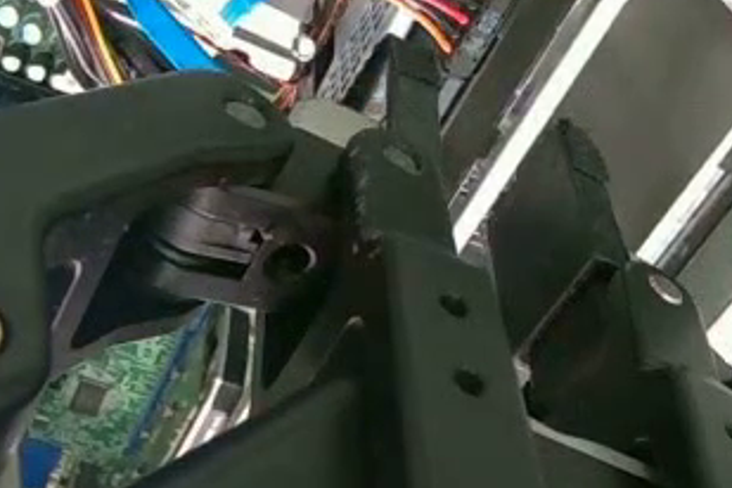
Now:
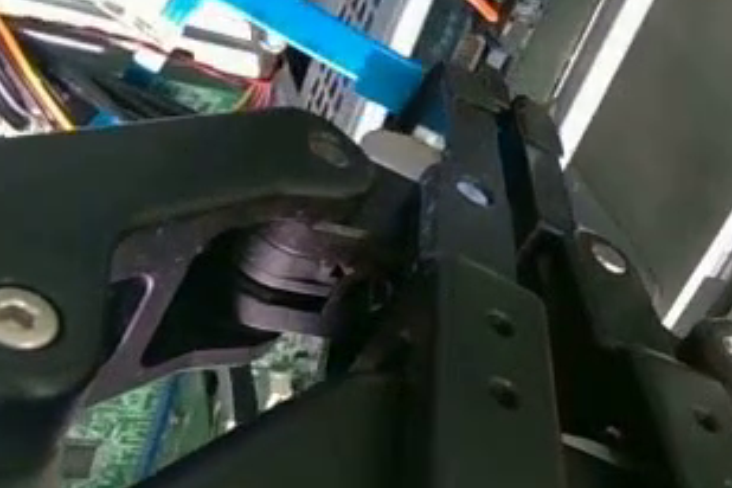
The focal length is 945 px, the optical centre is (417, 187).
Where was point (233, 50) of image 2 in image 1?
[276, 56]
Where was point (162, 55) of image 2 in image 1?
[213, 49]
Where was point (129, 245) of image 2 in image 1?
on the gripper
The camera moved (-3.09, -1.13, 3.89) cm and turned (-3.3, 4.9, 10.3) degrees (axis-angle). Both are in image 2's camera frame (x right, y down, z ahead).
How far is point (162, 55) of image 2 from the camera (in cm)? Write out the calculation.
Match in image 1: (213, 49)
Lens distortion: small
With the camera's turn undone = (213, 49) rotated by (3.3, -4.9, -10.3) degrees = (97, 37)
Shift in x = 97 - 162 = -65 px
Pixels from centre = 97 - 417 = -320 px
Depth = (focal length · move right - pixels from centre · move ahead) / shift = (945 · (-3.09) - (-320) · 3.89) / (-65) = (-2920.05 - (-1244.8)) / (-65) = -1675.25 / (-65) = 25.8 cm
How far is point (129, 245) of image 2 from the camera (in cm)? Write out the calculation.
Match in image 1: it moves with the camera, so can't triangulate
Depth by eye ≈ 8.5 cm
